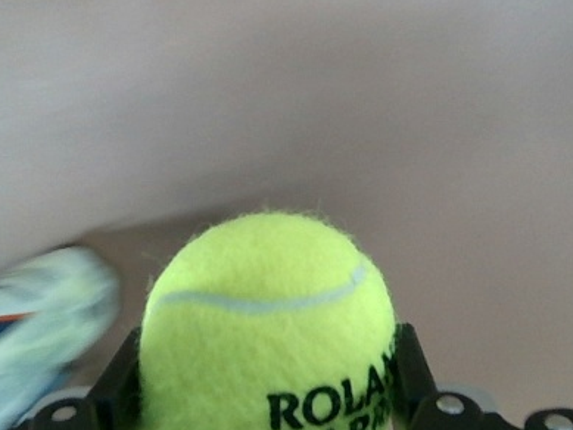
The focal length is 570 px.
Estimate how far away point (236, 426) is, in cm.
11.4
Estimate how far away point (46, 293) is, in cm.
37.8
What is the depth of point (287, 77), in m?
0.374
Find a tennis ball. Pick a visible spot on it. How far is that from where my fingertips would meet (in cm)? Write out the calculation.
Where the fingertips would meet: at (272, 348), depth ≈ 16.4 cm
Tennis ball: at (268, 333), depth ≈ 11.9 cm
Ahead = object depth - fingertip depth = 11.9 - 16.4 = -4.5 cm
Right of the fingertips ≈ 0.2 cm
Down from the fingertips ≈ -1.9 cm
Total distance = √(ahead² + right² + down²) = √((-4.5)² + 0.2² + (-1.9)²) = 4.9 cm
